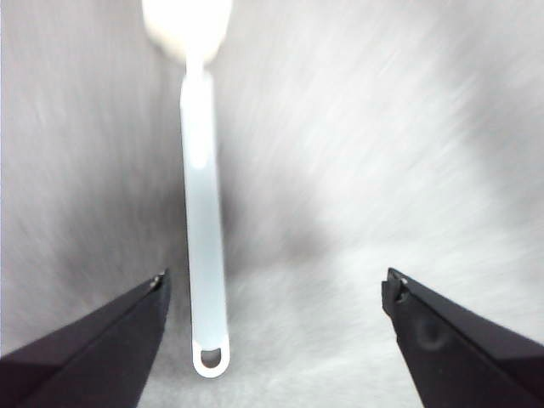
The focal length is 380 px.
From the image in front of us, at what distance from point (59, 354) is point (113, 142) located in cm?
18.0

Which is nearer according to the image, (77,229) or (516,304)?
(77,229)

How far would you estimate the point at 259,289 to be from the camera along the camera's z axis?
232 millimetres

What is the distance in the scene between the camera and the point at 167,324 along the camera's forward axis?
211 millimetres

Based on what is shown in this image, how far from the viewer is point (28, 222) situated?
20.8 centimetres

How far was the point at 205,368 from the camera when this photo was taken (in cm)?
20.7

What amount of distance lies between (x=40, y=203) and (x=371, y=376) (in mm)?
216

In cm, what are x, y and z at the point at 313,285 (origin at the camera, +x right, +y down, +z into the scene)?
(2.2, 5.1, 24.4)

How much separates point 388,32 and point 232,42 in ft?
0.476

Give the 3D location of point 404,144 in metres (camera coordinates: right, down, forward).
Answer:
(0.100, -0.048, 0.307)

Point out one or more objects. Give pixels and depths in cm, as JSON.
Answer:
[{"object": "brush handle", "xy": [205, 239], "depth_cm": 23.1}]

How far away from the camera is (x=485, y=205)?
12.22 inches

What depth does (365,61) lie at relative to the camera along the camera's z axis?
1.062 feet

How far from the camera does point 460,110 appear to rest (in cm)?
33.9

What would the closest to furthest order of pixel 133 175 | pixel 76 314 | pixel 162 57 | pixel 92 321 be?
pixel 92 321 → pixel 76 314 → pixel 133 175 → pixel 162 57

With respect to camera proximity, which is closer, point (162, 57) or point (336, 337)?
point (336, 337)

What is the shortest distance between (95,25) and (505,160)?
0.337 m

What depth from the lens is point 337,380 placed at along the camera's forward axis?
0.229 m
